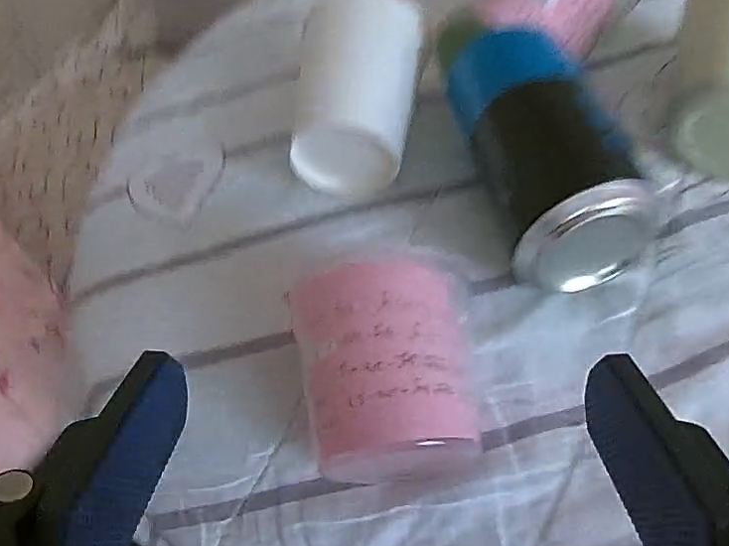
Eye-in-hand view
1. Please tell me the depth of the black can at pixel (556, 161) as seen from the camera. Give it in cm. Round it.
Looks like 22 cm.
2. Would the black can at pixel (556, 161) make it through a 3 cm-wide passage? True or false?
false
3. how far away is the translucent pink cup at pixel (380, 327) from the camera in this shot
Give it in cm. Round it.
19 cm, roughly.
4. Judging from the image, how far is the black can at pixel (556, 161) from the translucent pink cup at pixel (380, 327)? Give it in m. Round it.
About 0.09 m, straight-line.
